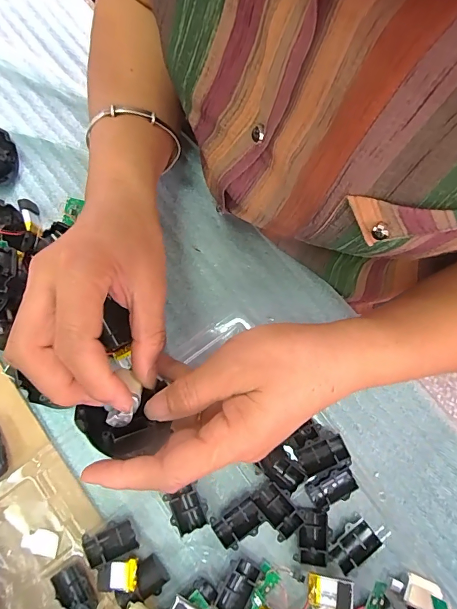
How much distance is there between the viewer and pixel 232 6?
0.202 metres

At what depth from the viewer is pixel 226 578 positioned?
0.955 ft

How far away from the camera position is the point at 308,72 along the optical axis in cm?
19.1

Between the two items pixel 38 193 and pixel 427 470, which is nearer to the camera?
pixel 427 470

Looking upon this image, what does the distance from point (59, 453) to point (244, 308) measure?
0.193 metres

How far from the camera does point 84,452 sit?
31.6cm

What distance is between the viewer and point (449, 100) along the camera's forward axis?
16.3cm

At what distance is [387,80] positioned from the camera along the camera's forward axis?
167 mm

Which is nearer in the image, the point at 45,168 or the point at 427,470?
the point at 427,470

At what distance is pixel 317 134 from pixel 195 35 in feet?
0.307

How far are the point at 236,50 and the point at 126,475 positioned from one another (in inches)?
9.31

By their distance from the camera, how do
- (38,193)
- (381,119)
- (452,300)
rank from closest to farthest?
(381,119)
(452,300)
(38,193)

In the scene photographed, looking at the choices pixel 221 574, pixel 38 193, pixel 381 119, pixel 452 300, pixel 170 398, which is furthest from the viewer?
pixel 38 193

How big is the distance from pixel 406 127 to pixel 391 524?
287mm

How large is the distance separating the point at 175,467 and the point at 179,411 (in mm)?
31

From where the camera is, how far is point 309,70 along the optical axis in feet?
0.622

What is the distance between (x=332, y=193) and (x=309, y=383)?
0.358 ft

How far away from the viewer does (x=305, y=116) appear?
0.210m

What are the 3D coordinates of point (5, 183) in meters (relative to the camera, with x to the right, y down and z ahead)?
(-0.204, -0.110, 0.353)

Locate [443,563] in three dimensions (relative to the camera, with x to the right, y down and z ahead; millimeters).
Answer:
(168, 202, 302)

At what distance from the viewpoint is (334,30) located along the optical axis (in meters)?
0.170

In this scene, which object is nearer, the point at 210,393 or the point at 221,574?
the point at 210,393

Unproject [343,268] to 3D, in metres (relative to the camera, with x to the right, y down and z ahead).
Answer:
(0.098, -0.031, 0.332)
